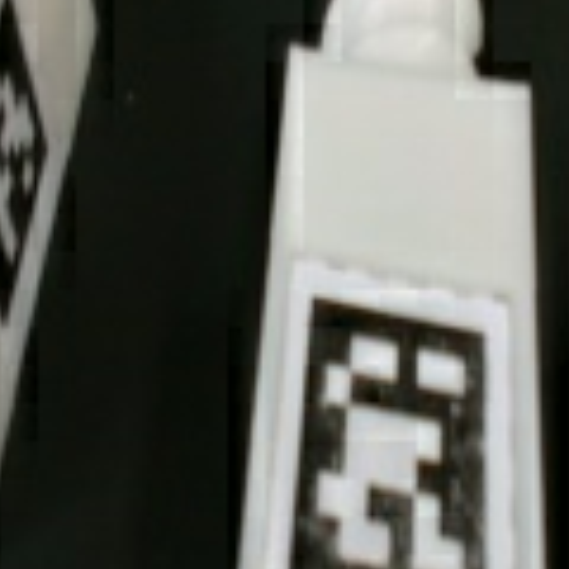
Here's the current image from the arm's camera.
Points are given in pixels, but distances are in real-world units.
- Euclidean point (305, 11)–point (106, 21): 1.4 inches
- dist point (509, 149) to point (329, 467): 1.3 inches
- farthest of point (329, 106) and point (106, 21): point (106, 21)
- sensor-to-point (305, 11) distance: 5.5 inches
- viewer distance to point (467, 87): 3.7 inches
